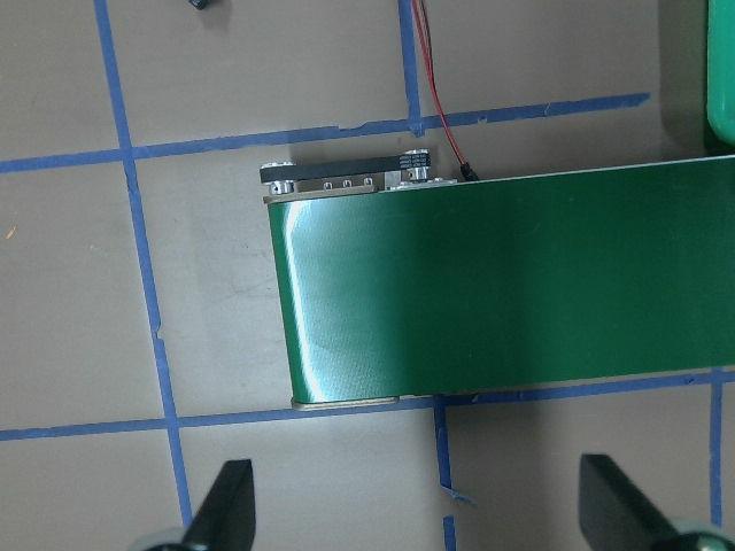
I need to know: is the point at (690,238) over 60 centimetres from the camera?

No.

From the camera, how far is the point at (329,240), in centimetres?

About 37.8 centimetres.

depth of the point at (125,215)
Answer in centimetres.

About 45.0 centimetres.

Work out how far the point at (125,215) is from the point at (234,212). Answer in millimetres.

About 93 millimetres.

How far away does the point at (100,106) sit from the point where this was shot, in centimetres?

About 43.5 centimetres.

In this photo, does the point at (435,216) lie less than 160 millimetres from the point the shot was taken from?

No.

